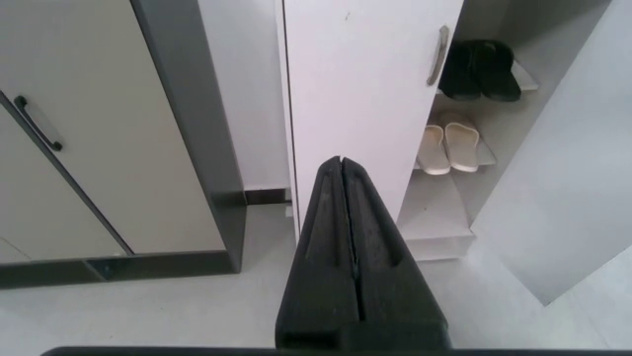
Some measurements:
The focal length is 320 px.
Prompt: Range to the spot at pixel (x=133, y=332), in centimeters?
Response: Approximately 86.7cm.

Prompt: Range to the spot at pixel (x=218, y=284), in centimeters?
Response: Approximately 95.3cm.

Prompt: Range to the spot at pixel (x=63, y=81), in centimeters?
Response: Approximately 47.5cm.

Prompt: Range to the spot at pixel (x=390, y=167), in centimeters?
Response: Approximately 66.4cm.

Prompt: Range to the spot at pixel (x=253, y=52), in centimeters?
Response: Approximately 74.7cm.

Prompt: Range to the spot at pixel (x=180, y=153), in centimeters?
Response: Approximately 58.5cm.

